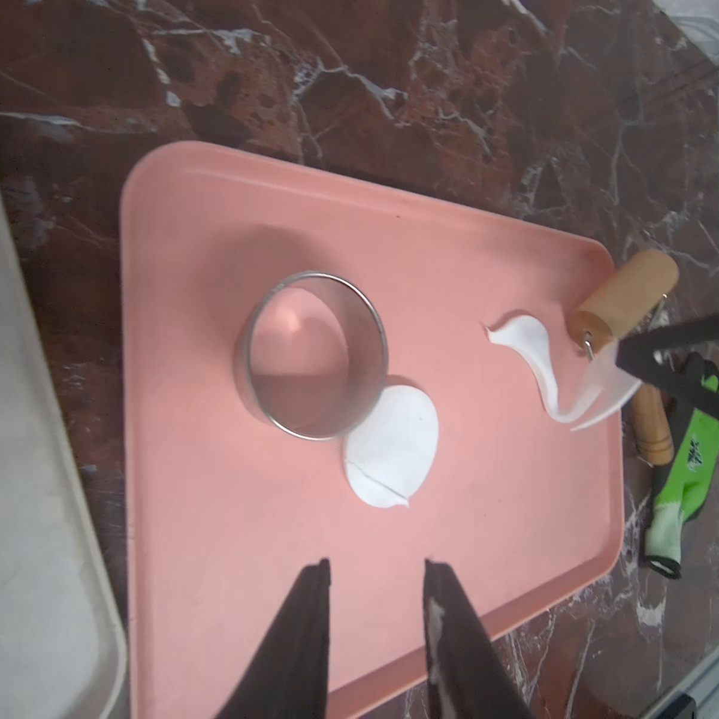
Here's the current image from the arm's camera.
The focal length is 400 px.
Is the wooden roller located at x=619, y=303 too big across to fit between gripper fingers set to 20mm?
yes
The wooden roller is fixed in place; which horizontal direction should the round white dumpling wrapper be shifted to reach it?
right
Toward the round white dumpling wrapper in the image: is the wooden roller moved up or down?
down
